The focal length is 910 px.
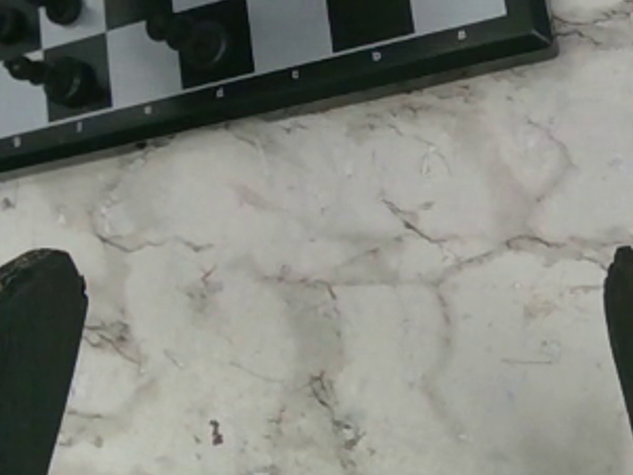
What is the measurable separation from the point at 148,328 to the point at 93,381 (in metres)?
0.033

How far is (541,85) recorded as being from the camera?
31.5 centimetres

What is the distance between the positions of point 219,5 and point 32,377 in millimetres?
240

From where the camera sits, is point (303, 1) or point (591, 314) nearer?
point (591, 314)

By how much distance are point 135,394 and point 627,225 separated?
201 millimetres

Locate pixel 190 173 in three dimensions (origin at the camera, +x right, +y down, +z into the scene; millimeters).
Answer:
(-50, -26, 368)

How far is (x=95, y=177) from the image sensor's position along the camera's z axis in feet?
1.265

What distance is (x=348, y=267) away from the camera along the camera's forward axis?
0.340 m

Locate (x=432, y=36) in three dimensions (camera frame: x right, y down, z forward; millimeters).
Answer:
(41, -71, 314)

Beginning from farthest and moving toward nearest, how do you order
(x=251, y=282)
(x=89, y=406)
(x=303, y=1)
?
(x=89, y=406)
(x=251, y=282)
(x=303, y=1)

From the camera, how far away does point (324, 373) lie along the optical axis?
0.343 metres

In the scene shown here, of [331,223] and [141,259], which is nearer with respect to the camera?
[331,223]

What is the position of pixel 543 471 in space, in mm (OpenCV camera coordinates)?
(77, 78, 311)

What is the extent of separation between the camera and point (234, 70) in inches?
13.51

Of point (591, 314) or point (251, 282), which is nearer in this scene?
point (591, 314)

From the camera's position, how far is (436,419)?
325mm

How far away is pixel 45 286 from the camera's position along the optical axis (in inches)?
5.40

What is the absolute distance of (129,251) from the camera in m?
0.378

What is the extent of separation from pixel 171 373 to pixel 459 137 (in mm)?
146

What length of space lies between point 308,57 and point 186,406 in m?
0.143

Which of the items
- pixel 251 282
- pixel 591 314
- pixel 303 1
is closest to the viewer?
pixel 591 314

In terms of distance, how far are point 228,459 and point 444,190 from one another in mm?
131

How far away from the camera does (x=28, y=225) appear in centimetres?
39.8
